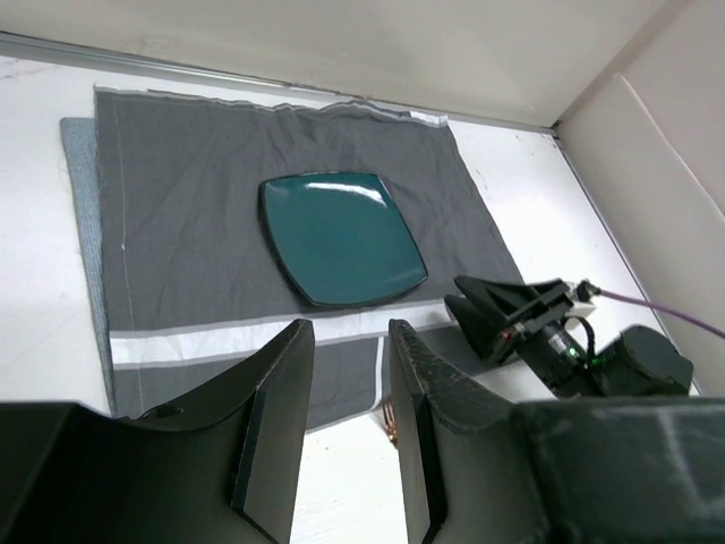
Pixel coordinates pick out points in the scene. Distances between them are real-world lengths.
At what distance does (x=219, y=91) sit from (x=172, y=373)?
38.8 centimetres

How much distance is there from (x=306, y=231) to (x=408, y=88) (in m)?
0.380

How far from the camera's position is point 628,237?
84.7 centimetres

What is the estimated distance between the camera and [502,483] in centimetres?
3.8

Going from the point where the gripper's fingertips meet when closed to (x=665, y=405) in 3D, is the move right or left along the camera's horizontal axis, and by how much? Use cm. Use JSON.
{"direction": "right", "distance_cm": 2.9}

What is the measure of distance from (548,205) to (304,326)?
745 mm

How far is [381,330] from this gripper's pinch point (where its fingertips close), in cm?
36.1

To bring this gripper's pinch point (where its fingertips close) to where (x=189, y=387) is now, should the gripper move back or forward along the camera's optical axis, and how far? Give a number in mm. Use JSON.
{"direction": "forward", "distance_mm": 246}

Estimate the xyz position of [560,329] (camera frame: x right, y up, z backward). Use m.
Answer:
(0.209, -0.054, -0.474)

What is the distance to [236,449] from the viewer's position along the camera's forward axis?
0.214ft

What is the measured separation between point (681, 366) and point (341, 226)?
374mm

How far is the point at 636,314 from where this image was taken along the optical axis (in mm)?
740

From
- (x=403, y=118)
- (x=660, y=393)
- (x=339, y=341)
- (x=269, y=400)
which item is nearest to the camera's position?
(x=269, y=400)

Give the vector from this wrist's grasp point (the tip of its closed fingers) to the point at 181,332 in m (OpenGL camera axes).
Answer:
(-0.166, -0.034, -0.264)

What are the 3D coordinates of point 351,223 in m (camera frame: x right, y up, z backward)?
(-0.017, 0.067, -0.547)

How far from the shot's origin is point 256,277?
473mm

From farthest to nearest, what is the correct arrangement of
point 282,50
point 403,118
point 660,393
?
point 403,118 > point 282,50 > point 660,393

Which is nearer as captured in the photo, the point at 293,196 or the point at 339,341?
the point at 339,341

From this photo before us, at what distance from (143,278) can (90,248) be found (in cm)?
5.6

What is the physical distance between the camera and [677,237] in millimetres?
772

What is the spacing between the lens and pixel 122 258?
1.387ft

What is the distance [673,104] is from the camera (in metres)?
0.770

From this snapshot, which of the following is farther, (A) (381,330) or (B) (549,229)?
(B) (549,229)

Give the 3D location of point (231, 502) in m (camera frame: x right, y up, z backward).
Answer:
(-0.020, -0.033, -0.064)

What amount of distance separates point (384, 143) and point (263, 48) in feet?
0.693

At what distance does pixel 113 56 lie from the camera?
1.782 ft
